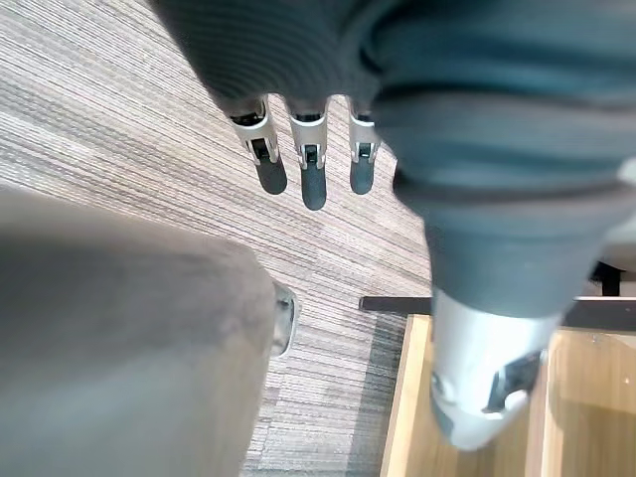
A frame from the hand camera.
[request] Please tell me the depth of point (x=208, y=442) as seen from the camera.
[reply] 10.9 centimetres
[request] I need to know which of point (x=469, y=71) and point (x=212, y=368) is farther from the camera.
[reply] point (x=212, y=368)
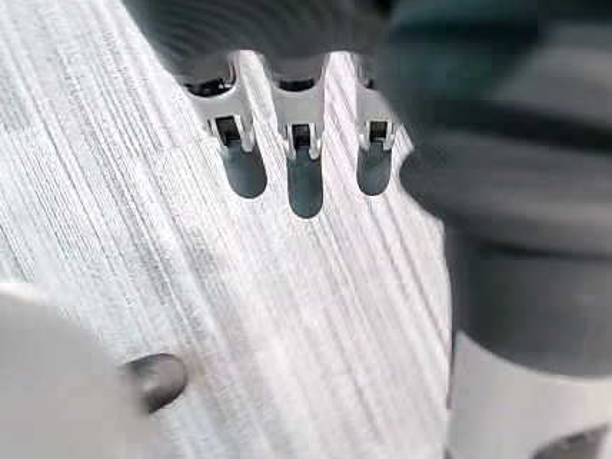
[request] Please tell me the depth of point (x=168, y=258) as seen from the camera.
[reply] 52.4 centimetres
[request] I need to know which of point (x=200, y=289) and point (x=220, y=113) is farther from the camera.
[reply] point (x=200, y=289)
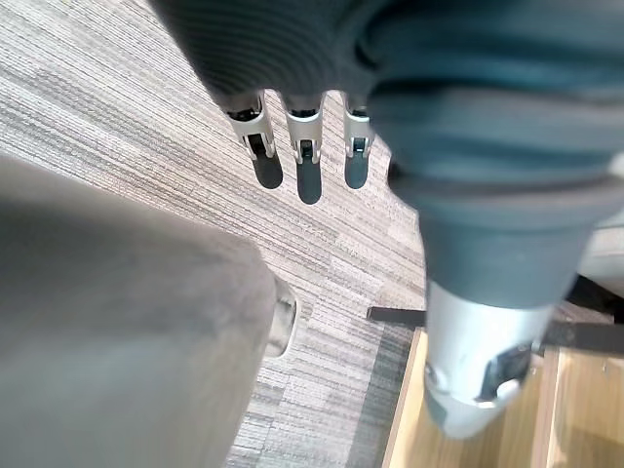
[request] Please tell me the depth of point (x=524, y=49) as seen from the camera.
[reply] 3.5 centimetres
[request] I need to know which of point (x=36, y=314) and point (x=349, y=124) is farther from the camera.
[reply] point (x=349, y=124)
